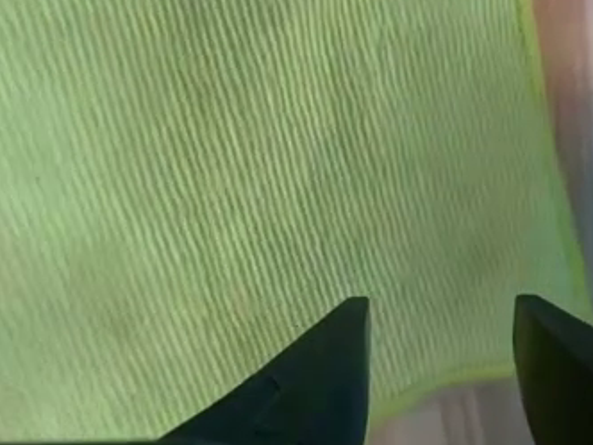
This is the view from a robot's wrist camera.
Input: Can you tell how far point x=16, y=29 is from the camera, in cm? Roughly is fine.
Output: approximately 13 cm
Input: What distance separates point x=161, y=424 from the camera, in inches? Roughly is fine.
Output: approximately 6 in
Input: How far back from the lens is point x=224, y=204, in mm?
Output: approximately 144 mm
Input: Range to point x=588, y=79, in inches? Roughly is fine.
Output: approximately 6 in
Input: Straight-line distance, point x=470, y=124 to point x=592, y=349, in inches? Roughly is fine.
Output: approximately 4 in
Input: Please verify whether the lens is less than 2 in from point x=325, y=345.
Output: no
